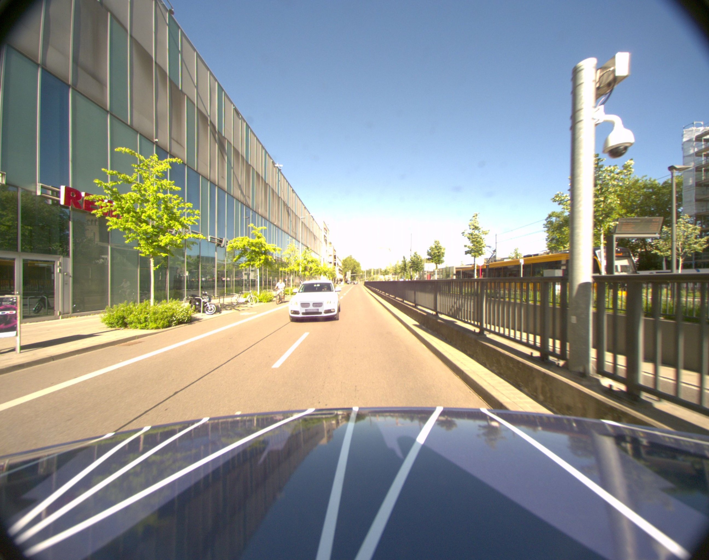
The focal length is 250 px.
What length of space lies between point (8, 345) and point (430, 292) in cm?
1129

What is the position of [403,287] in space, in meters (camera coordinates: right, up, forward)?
(2.22, -0.23, 11.71)

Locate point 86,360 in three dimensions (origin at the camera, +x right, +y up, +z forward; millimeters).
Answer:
(-6345, -1827, 5854)

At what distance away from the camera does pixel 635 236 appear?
32.9 feet

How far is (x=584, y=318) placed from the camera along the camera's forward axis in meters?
2.30

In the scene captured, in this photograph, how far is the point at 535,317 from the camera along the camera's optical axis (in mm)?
3044

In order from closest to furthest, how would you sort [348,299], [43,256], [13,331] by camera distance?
1. [13,331]
2. [43,256]
3. [348,299]

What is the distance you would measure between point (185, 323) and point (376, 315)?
790 cm

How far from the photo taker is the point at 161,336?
8.39 meters

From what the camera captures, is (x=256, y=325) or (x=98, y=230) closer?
(x=256, y=325)

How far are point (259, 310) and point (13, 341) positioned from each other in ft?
31.5

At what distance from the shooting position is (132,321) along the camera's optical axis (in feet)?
27.1

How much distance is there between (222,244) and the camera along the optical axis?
67.0ft

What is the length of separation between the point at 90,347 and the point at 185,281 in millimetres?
10795

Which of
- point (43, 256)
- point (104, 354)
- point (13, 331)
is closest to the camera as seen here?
point (13, 331)

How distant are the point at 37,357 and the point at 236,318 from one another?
6245 millimetres

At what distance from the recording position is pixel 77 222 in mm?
10144

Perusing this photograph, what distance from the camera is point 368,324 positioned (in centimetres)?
952

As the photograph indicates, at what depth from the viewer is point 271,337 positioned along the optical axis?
25.1 ft

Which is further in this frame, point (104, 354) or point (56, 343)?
point (56, 343)

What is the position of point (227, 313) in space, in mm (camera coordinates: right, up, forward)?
(-6905, -1651, 13343)

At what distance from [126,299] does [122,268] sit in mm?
1508

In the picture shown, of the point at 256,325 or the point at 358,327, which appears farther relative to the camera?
the point at 256,325
